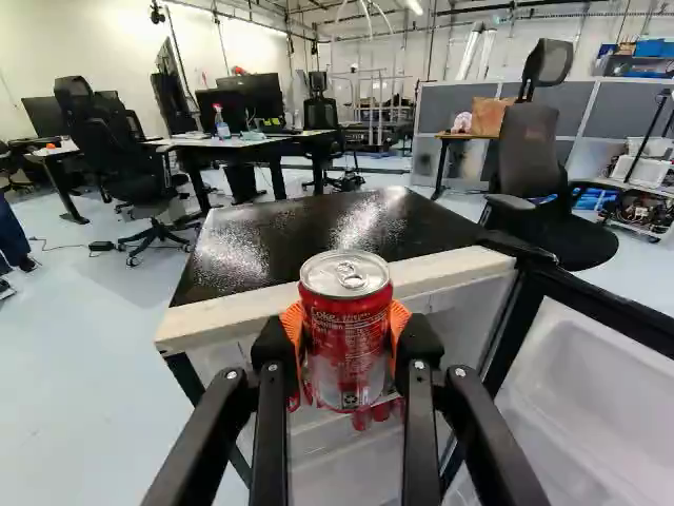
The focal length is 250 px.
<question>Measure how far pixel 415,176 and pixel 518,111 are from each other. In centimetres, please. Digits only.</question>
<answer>246.5</answer>
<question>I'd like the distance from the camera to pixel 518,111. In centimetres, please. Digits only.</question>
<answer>117.8</answer>
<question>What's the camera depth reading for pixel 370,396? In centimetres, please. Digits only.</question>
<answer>15.5</answer>
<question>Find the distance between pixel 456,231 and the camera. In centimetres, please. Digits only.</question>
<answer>41.7</answer>
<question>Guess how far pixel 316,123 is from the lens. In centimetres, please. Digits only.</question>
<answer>245.0</answer>
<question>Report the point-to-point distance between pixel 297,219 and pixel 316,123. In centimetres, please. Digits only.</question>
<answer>237.2</answer>
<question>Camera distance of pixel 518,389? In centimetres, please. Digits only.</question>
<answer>32.9</answer>
